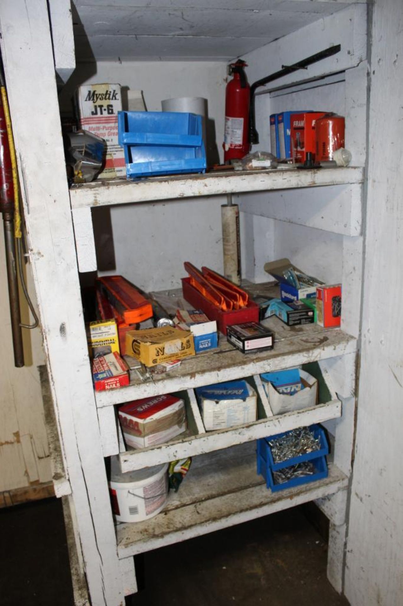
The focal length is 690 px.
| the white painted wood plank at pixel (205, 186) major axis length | 0.8 metres |
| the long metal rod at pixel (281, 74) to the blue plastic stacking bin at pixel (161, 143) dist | 0.6 metres |
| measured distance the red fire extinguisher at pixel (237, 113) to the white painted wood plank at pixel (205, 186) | 0.7 metres |
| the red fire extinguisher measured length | 0.4 metres |
